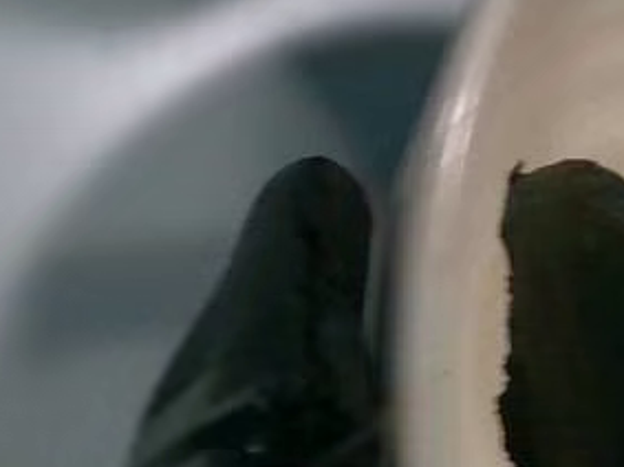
Prompt: Is pixel <455, 133> more distant from the camera than 1 in? Return a boolean.
Response: true

Prompt: Need depth of pixel <190, 64> from the camera. Answer in inches. Tell me briefly.
Response: Close to 5 in.

Prompt: Which of pixel <157, 190> or pixel <336, 417> is the shorter distance from the camera? Tell me briefly.
Response: Pretty sure it's pixel <336, 417>.

Prompt: Tell me how far into the scene pixel <164, 75> sits, measured from the camera. Answer in inches. Tell me briefly.
Response: Its depth is about 5 in.

Prompt: How far into the scene is pixel <254, 124>, counting from the camera? Answer in inches. Tell me briefly.
Response: 5 in.

Prompt: Estimate the distance that separates pixel <336, 417> and pixel <254, 124>. Answer in inches. Tell me briefly.
Response: Best guess: 3 in.

Prompt: Along the viewing direction, how far away is pixel <54, 170>? Answer in inches. Tell me briefly.
Response: I'd estimate 5 in.

